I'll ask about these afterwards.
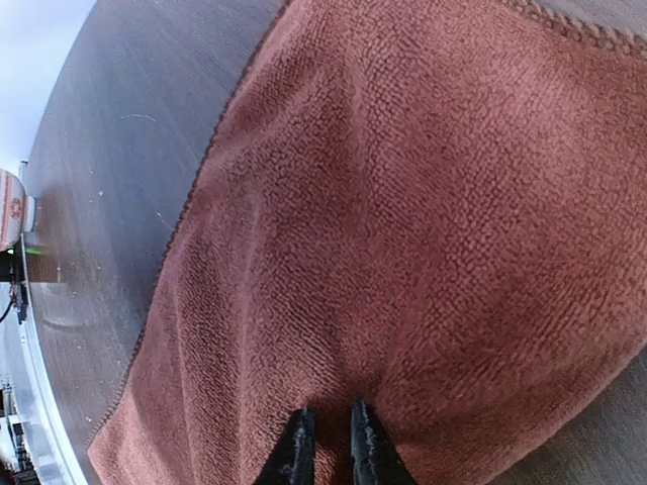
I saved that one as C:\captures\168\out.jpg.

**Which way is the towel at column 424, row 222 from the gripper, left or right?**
Right.

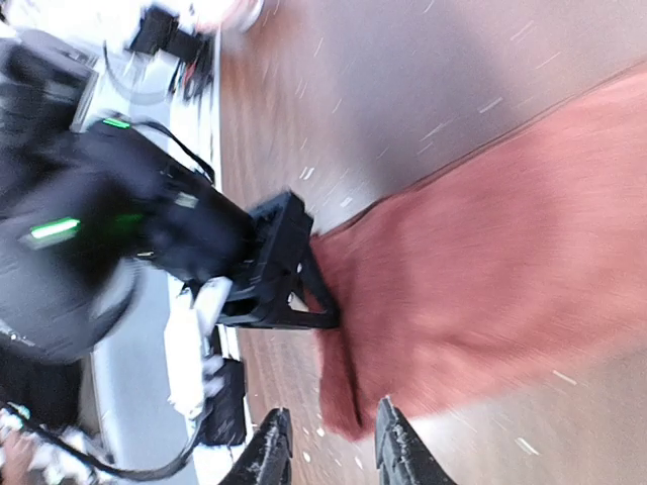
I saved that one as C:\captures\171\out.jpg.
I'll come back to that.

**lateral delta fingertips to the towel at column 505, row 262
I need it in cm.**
Right: 11.0 centimetres.

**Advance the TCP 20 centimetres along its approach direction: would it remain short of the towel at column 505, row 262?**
Nope.

